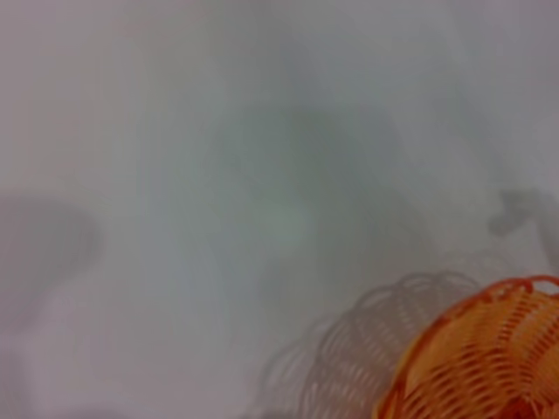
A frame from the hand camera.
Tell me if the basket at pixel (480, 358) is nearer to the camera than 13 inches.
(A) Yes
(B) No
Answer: (A) Yes
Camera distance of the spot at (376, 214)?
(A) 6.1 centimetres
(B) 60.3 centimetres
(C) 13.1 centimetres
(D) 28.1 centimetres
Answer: (D) 28.1 centimetres
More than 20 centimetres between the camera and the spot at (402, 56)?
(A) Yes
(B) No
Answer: (A) Yes
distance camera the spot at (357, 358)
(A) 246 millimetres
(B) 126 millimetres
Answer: (A) 246 millimetres
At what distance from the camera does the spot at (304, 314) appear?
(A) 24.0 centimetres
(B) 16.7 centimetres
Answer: (A) 24.0 centimetres
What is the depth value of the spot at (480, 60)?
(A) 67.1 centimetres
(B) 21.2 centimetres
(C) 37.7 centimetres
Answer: (C) 37.7 centimetres
